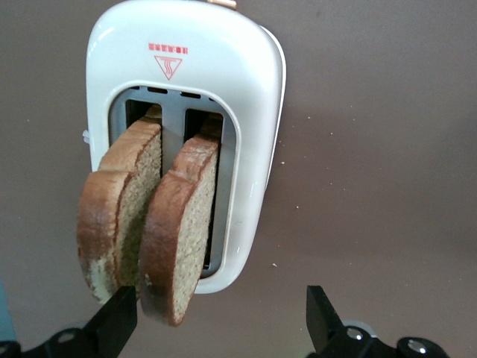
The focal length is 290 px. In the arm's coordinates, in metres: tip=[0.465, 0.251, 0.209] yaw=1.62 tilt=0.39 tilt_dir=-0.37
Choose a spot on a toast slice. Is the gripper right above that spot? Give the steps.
Toast slice: pixel (118, 192)
Where the gripper would land: (239, 233)
Error right in the picture: about -0.051 m
Error up in the picture: about 0.061 m
Picture right, in the arm's axes = (cos(yaw), sin(yaw)) = (cos(1.62), sin(1.62)) = (-0.049, 0.999)
Picture up, in the arm's axes = (-sin(yaw), cos(yaw)) = (-0.999, -0.049)
Move = error right * picture right + error up * picture up = -0.051 * (-0.049, 0.999) + 0.061 * (-0.999, -0.049) = (-0.058, -0.054) m
Target = tip + move = (0.465, 0.251) + (-0.058, -0.054) = (0.407, 0.197) m
Distance to move = sqrt((-0.058)^2 + (-0.054)^2) = 0.079 m
Lined up (within 0.02 m)? 0.079 >= 0.02, so no
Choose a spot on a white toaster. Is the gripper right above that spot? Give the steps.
White toaster: pixel (194, 59)
Where the gripper would land: (239, 233)
Error right in the picture: about -0.023 m
Error up in the picture: about 0.120 m
Picture right, in the arm's axes = (cos(yaw), sin(yaw)) = (cos(1.62), sin(1.62)) = (-0.049, 0.999)
Picture up, in the arm's axes = (-sin(yaw), cos(yaw)) = (-0.999, -0.049)
Move = error right * picture right + error up * picture up = -0.023 * (-0.049, 0.999) + 0.120 * (-0.999, -0.049) = (-0.119, -0.029) m
Target = tip + move = (0.465, 0.251) + (-0.119, -0.029) = (0.346, 0.222) m
Distance to move = sqrt((-0.119)^2 + (-0.029)^2) = 0.122 m
Lined up (within 0.02 m)? 0.122 >= 0.02, so no
